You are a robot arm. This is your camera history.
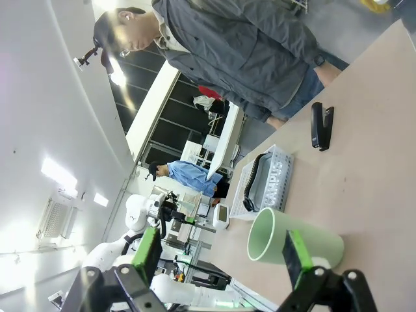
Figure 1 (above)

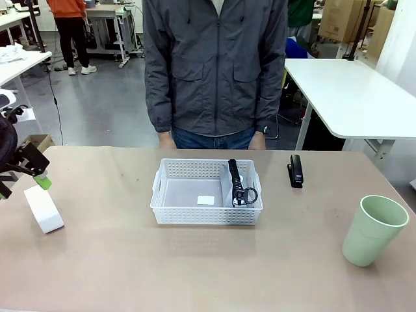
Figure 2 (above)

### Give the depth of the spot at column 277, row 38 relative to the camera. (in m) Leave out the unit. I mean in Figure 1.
0.66

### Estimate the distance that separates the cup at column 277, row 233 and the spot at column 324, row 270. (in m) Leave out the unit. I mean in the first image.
0.21

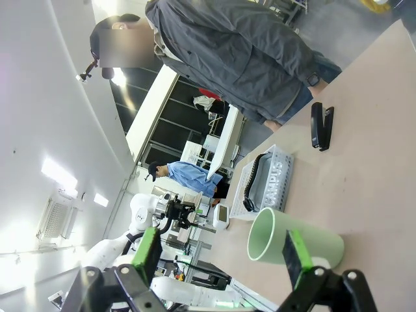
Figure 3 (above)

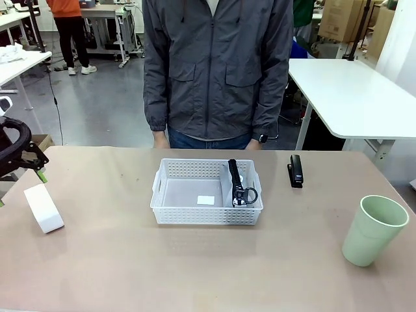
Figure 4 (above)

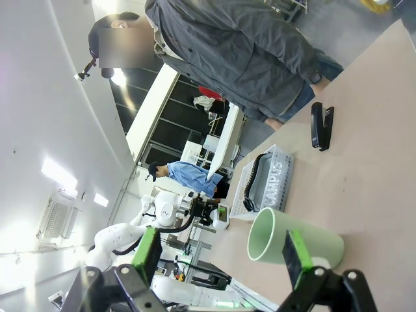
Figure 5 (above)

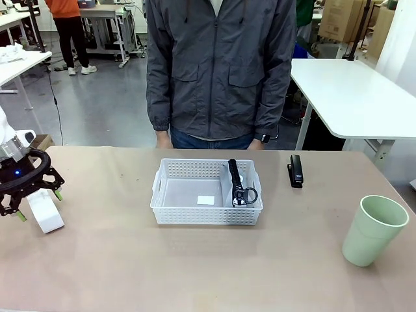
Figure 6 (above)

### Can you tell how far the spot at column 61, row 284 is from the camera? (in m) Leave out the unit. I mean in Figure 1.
3.03

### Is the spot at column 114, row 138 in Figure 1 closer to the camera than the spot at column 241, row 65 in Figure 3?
no

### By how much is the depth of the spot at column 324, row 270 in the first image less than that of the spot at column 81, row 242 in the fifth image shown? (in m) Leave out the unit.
3.58

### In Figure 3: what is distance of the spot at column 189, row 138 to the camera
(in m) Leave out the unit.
6.27

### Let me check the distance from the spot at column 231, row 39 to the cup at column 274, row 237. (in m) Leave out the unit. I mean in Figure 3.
0.67

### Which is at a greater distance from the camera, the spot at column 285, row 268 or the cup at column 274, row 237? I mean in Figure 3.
spot at column 285, row 268

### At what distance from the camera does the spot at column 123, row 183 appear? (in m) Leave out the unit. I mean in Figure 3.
5.35

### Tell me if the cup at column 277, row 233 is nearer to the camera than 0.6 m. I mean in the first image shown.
yes

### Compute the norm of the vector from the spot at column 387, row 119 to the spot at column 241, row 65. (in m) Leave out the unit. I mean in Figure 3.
0.54

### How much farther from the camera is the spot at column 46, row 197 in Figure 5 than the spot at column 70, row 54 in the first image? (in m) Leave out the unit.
0.32

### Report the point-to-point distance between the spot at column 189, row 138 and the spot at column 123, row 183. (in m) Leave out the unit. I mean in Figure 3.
2.10

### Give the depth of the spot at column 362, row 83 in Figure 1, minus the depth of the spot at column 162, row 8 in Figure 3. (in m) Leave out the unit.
-0.26

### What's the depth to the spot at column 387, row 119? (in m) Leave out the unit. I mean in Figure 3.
0.33

